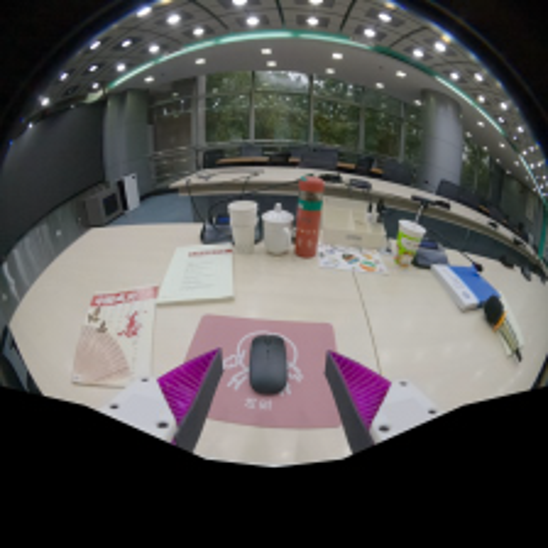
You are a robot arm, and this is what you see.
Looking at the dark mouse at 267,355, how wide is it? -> The dark mouse at 267,355: about 5.2 centimeters.
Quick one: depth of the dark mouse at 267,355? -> 31.7 centimeters from the camera.
